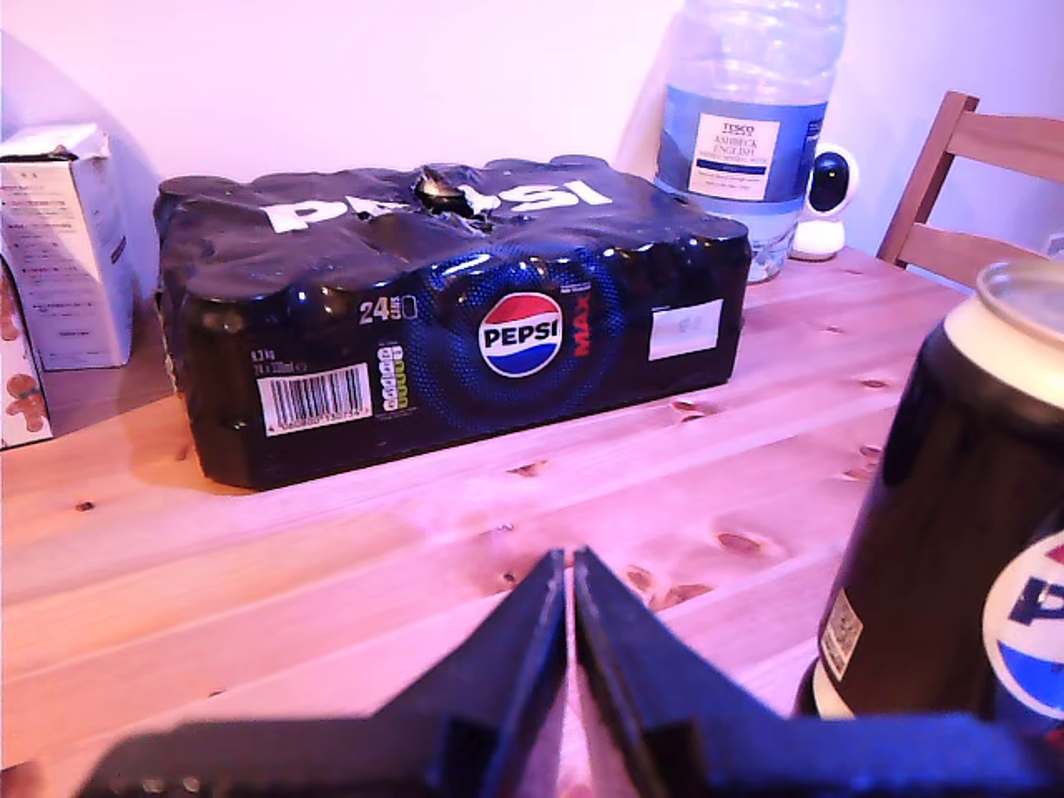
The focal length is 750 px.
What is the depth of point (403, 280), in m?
0.431
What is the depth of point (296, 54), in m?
0.597
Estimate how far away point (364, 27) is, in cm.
61.0
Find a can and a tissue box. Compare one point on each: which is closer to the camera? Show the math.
Can: at (943, 615), depth ≈ 16.4 cm
Tissue box: at (64, 236), depth ≈ 49.7 cm
Depths: 16.4 < 49.7
Closer: can
